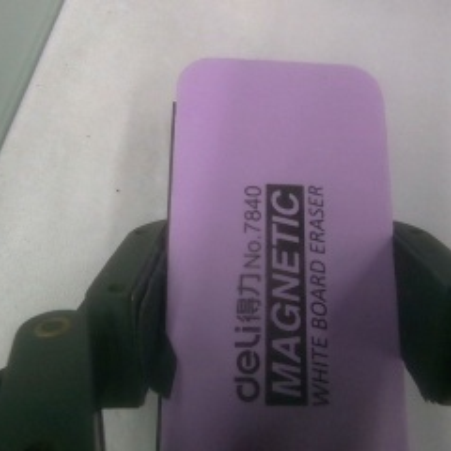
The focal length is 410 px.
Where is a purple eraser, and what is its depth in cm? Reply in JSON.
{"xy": [282, 324], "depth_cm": 7.4}
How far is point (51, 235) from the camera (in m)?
0.112
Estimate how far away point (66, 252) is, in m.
0.112
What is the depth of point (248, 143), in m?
0.080
